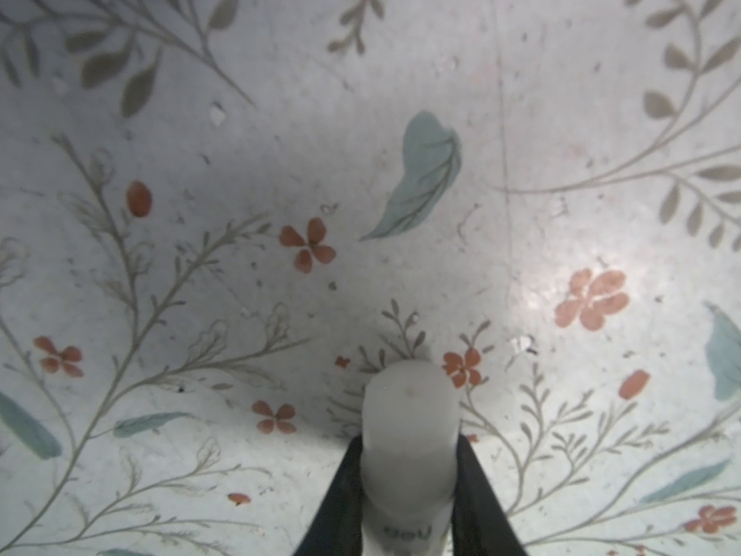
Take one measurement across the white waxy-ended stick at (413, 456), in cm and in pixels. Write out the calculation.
Physical span: about 2.2 cm
Edge pixels: (362, 455), (456, 458)
Span in the image = sqrt((456 - 362)^2 + (458 - 455)^2) = 94 px
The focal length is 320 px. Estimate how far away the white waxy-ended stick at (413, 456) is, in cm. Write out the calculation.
Distance = focal length * physical span / span in the image = 320 * 2.2 / 94 = 7.5 cm
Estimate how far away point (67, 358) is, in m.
0.09
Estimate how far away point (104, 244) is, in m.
0.08
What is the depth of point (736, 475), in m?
0.10
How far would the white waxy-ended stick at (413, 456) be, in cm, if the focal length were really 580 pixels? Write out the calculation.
Distance = focal length * physical span / span in the image = 580 * 2.2 / 94 = 13.6 cm
